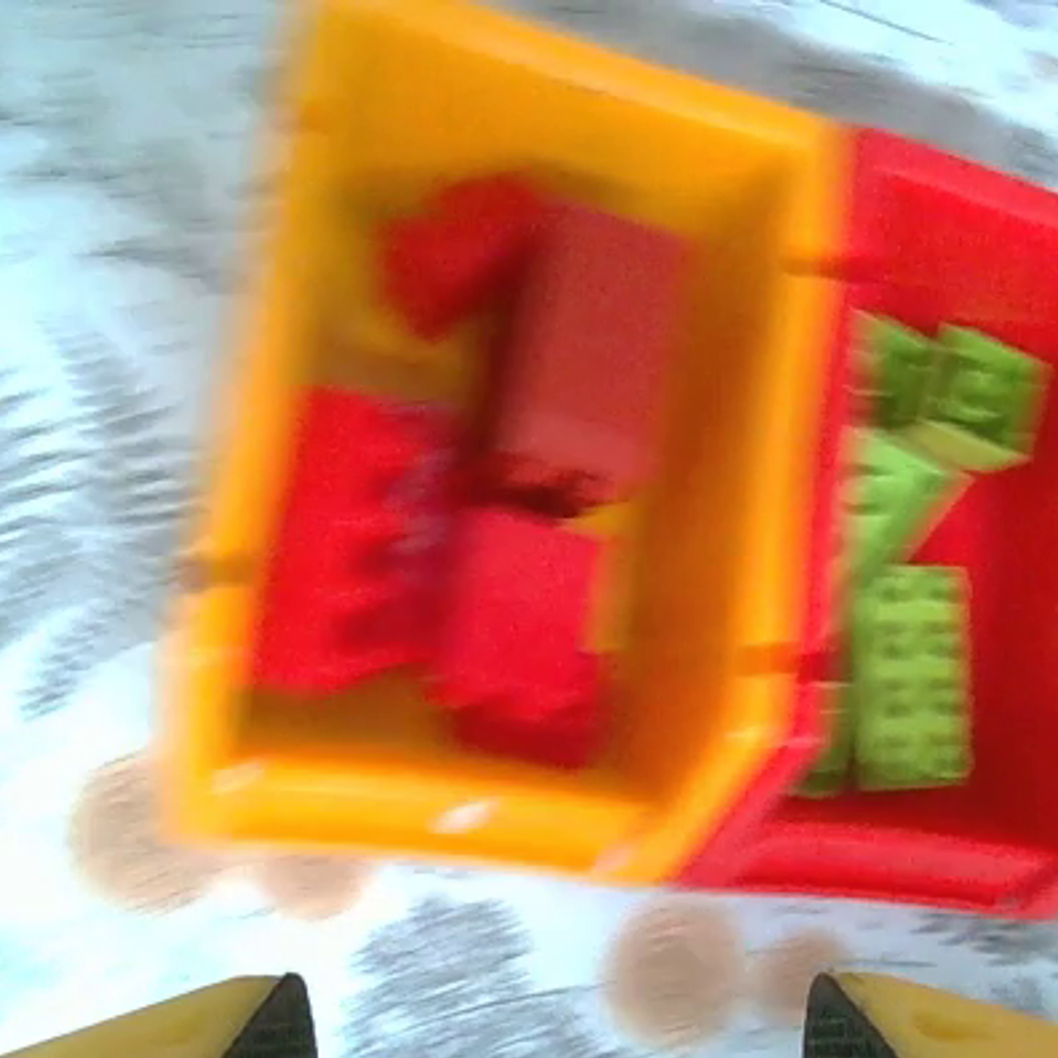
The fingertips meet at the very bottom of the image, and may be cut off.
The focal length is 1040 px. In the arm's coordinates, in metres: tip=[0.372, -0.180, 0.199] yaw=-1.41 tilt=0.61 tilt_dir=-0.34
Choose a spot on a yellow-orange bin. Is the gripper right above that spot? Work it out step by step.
Yellow-orange bin: pixel (452, 802)
Where the gripper would land: (347, 844)
Gap right in the picture ≈ 0.022 m
Gap up in the picture ≈ 0.010 m
Picture right, in the arm's axes = (cos(yaw), sin(yaw)) = (cos(-1.41), sin(-1.41)) = (0.160, -0.987)
Picture up, in the arm's axes = (-sin(yaw), cos(yaw)) = (0.987, 0.160)
Move = gap right * picture right + gap up * picture up = 0.022 * (0.160, -0.987) + 0.010 * (0.987, 0.160) = (0.013, -0.020) m
Goal = tip + move = (0.372, -0.180) + (0.013, -0.020) = (0.385, -0.200) m
Length of the move = sqrt(0.013^2 + (-0.020)^2) = 0.024 m
Lined up (within 0.02 m)? 0.024 >= 0.02, so no
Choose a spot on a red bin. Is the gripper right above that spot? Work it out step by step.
Red bin: pixel (960, 866)
Where the gripper would land: (347, 844)
Gap right in the picture ≈ 0.158 m
Gap up in the picture ≈ -0.012 m
Picture right, in the arm's axes = (cos(yaw), sin(yaw)) = (cos(-1.41), sin(-1.41)) = (0.160, -0.987)
Picture up, in the arm's axes = (-sin(yaw), cos(yaw)) = (0.987, 0.160)
Move = gap right * picture right + gap up * picture up = 0.158 * (0.160, -0.987) + (-0.012) * (0.987, 0.160) = (0.013, -0.158) m
Goal = tip + move = (0.372, -0.180) + (0.013, -0.158) = (0.385, -0.338) m
Length of the move = sqrt(0.013^2 + (-0.158)^2) = 0.159 m
Lined up (within 0.02 m)? 0.159 >= 0.02, so no
